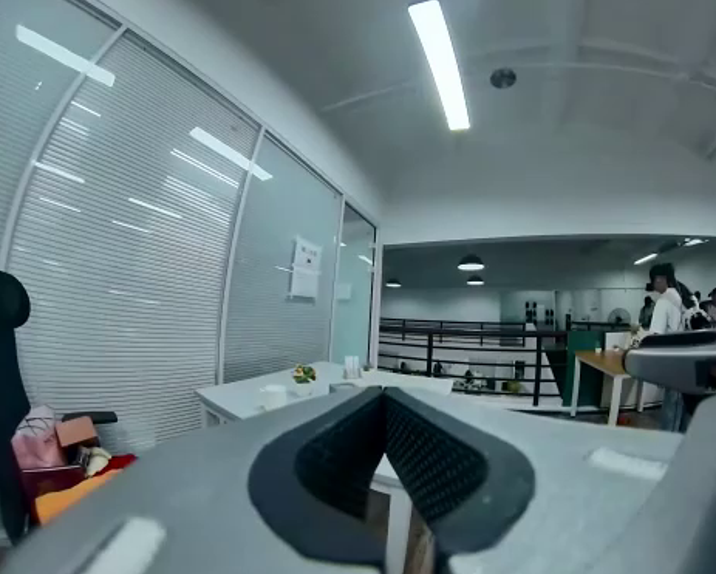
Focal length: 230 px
**I'm trying to tell which is farther from the camera, pixel (x=480, y=197) or pixel (x=269, y=123).**
pixel (x=480, y=197)

**I'm trying to tell which is farther from the camera, pixel (x=453, y=242) or pixel (x=274, y=195).**
pixel (x=453, y=242)

**So how far is pixel (x=274, y=195) from pixel (x=508, y=93) in metres? Roughly is fine. Digits only.**
2.8

**i need the depth for pixel (x=347, y=290)
In metres, please. Roughly is fine. Digits only.**
2.5

**Estimate the distance between the camera and pixel (x=508, y=93). In metres, please. Roughly is fine. Digits only.**
1.8

**Give me the range from the camera to pixel (x=359, y=167). In metres, please. Roughly is fine. Digits only.**
2.6

